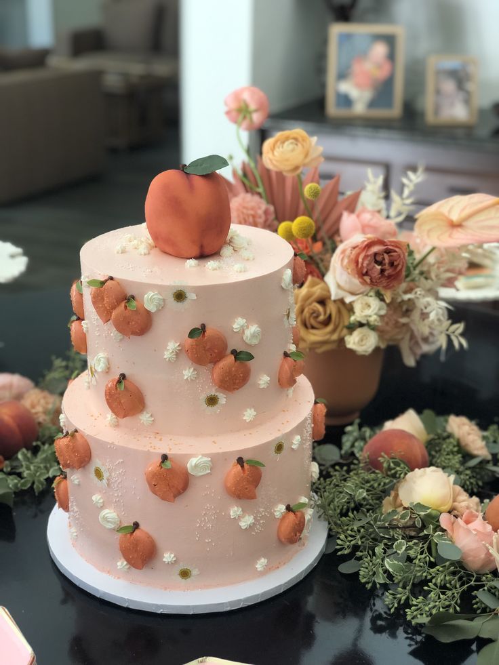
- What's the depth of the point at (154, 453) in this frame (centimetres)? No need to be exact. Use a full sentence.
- The point at (154, 453) appears at a camera distance of 106 cm.
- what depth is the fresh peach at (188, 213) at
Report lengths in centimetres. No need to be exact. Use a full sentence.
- The estimated depth of the fresh peach at (188, 213) from the camera is 106 cm.
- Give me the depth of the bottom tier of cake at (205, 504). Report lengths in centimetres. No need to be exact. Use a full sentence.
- From where the picture was taken, the bottom tier of cake at (205, 504) is about 107 cm away.
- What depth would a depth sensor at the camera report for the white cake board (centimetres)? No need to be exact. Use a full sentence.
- The range from the camera to the white cake board is 108 cm.
